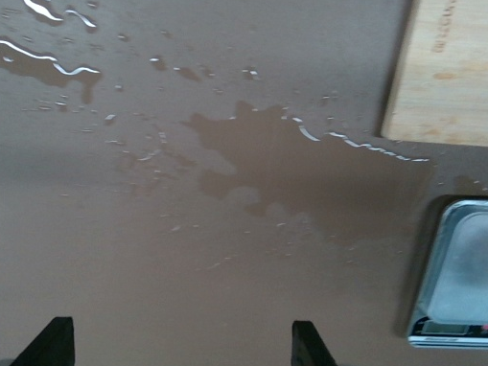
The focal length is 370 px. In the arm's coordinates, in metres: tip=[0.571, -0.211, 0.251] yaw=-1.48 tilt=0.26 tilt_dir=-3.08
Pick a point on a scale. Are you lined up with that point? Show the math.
Scale: pixel (463, 306)
Spot straight below the gripper: (198, 176)
Gap right in the picture ≈ 0.302 m
Gap up in the picture ≈ -0.153 m
Picture right, in the arm's axes = (cos(yaw), sin(yaw)) = (cos(-1.48), sin(-1.48)) = (0.091, -0.996)
Picture up, in the arm's axes = (-sin(yaw), cos(yaw)) = (0.996, 0.091)
Move = gap right * picture right + gap up * picture up = 0.302 * (0.091, -0.996) + (-0.153) * (0.996, 0.091) = (-0.125, -0.315) m
Goal = tip + move = (0.571, -0.211) + (-0.125, -0.315) = (0.446, -0.526) m
Length of the move = sqrt((-0.125)^2 + (-0.315)^2) = 0.339 m
Lined up (within 0.02 m)? 0.339 >= 0.02, so no
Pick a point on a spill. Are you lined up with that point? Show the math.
Spill: pixel (3, 53)
Spot straight below the gripper: (198, 176)
Gap right in the picture ≈ -0.187 m
Gap up in the picture ≈ 0.131 m
Picture right, in the arm's axes = (cos(yaw), sin(yaw)) = (cos(-1.48), sin(-1.48)) = (0.091, -0.996)
Picture up, in the arm's axes = (-sin(yaw), cos(yaw)) = (0.996, 0.091)
Move = gap right * picture right + gap up * picture up = -0.187 * (0.091, -0.996) + 0.131 * (0.996, 0.091) = (0.113, 0.198) m
Goal = tip + move = (0.571, -0.211) + (0.113, 0.198) = (0.684, -0.013) m
Length of the move = sqrt(0.113^2 + 0.198^2) = 0.228 m
Lined up (within 0.02 m)? 0.228 >= 0.02, so no
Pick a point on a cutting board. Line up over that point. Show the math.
Cutting board: pixel (450, 96)
Spot straight below the gripper: (198, 176)
Gap right in the picture ≈ 0.248 m
Gap up in the picture ≈ 0.082 m
Picture right, in the arm's axes = (cos(yaw), sin(yaw)) = (cos(-1.48), sin(-1.48)) = (0.091, -0.996)
Picture up, in the arm's axes = (-sin(yaw), cos(yaw)) = (0.996, 0.091)
Move = gap right * picture right + gap up * picture up = 0.248 * (0.091, -0.996) + 0.082 * (0.996, 0.091) = (0.104, -0.240) m
Goal = tip + move = (0.571, -0.211) + (0.104, -0.240) = (0.675, -0.451) m
Length of the move = sqrt(0.104^2 + (-0.240)^2) = 0.262 m
Lined up already (within 0.02 m)? 0.262 >= 0.02, so no
